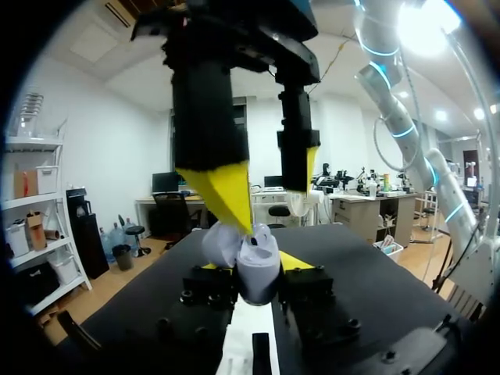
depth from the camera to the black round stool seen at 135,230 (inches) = 67.0
